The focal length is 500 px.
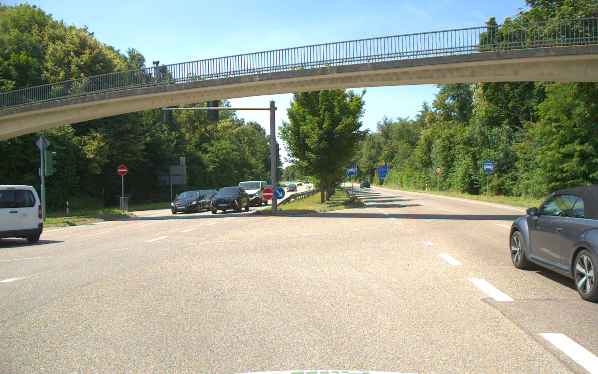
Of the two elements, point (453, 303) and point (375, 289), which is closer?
point (453, 303)

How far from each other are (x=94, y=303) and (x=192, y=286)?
1.50m

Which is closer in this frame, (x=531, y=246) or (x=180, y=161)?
(x=531, y=246)

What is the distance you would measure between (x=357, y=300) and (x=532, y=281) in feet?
10.5

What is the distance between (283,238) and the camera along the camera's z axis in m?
14.4

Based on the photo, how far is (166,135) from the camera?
55027mm

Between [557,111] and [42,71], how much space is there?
4080 centimetres

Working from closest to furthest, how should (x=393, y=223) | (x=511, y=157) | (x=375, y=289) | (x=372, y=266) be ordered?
(x=375, y=289) < (x=372, y=266) < (x=393, y=223) < (x=511, y=157)

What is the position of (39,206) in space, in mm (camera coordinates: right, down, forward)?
(-8046, 664, 15276)

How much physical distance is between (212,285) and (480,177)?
41620mm

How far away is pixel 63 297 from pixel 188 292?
5.67 feet

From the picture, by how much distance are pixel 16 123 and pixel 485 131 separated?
3410 centimetres

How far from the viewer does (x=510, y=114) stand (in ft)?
135

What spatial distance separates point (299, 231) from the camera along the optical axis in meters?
16.4

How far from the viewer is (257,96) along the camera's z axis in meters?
25.2

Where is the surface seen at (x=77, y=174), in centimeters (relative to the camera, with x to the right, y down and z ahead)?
(-2137, -85, 4746)

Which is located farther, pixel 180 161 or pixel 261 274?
pixel 180 161

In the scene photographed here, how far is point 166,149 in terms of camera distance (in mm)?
56284

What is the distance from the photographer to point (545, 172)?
3118 centimetres

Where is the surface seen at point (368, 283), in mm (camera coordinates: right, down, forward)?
(1009, 1472, 7822)

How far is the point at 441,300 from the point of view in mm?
6816

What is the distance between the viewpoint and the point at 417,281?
8.06 m

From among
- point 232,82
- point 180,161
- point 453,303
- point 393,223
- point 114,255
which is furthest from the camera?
point 180,161
